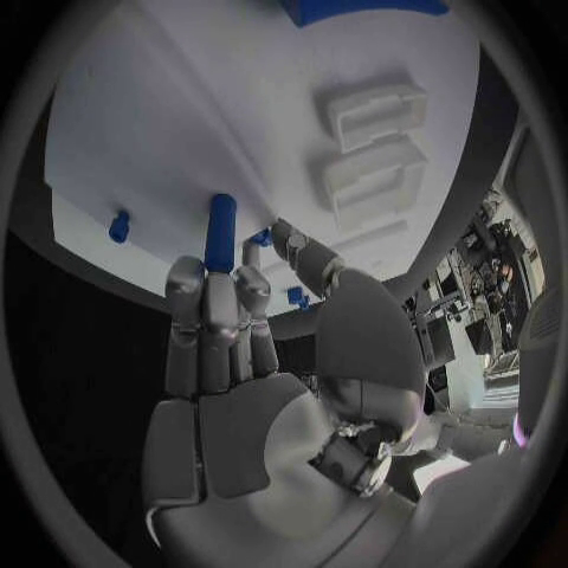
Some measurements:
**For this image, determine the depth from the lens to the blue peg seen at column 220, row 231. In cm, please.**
I'd say 8.1 cm.

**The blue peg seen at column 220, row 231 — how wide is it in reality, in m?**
About 0.015 m, judging by the image.

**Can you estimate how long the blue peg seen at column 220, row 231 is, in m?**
About 0.042 m, I think.

